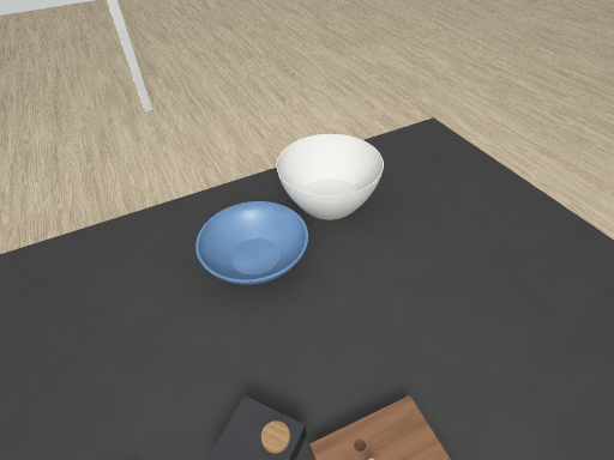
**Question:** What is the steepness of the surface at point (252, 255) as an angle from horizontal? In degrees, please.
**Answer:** 0

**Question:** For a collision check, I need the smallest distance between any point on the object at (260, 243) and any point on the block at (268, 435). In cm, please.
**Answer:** 14

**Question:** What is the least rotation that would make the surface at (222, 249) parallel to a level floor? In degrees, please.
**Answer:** 34

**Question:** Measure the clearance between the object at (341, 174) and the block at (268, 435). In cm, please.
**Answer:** 27

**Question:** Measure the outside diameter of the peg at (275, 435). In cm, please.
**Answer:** 3

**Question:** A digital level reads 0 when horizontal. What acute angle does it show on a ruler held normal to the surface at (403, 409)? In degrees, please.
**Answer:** 90

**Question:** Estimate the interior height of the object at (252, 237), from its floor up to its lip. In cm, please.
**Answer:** 4

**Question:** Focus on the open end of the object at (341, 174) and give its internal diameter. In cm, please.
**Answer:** 16

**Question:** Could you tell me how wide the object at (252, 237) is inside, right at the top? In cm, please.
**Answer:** 14

